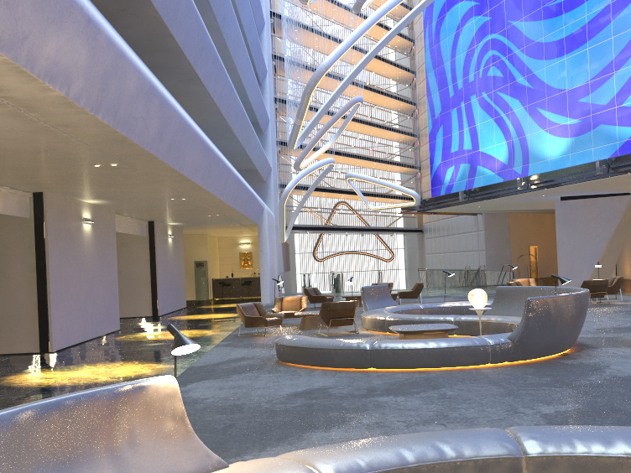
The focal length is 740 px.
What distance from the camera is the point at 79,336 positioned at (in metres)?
17.5

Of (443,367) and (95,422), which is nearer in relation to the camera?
(95,422)

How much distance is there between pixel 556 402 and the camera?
26.3 feet

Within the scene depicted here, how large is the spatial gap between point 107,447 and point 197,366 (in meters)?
8.47

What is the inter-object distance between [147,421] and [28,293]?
12.6 meters

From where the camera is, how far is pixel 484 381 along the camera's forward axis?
9.64m

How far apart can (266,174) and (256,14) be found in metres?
7.80

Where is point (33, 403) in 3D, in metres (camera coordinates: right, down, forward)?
(-1.44, 0.86, 3.79)

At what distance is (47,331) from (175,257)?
14424mm

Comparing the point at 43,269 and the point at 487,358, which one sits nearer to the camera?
the point at 487,358

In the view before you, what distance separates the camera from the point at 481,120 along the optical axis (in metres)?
36.3

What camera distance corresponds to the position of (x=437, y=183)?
4101 cm

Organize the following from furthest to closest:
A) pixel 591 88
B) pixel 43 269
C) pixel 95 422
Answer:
pixel 591 88
pixel 43 269
pixel 95 422

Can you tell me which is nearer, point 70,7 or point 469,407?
point 70,7

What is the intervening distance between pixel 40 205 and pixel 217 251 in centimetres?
2727

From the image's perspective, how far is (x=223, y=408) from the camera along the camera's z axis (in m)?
8.62

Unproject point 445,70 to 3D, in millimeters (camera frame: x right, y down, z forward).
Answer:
(6887, -8837, 39764)

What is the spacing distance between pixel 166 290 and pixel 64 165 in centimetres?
1600

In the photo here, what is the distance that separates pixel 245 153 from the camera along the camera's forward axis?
33.7 metres

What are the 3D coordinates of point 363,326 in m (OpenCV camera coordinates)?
(1.13, 2.12, 17.40)

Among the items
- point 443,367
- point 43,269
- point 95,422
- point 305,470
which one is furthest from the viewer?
point 43,269

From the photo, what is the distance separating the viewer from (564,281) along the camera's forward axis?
38.6 ft

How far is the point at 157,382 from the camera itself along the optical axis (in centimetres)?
446
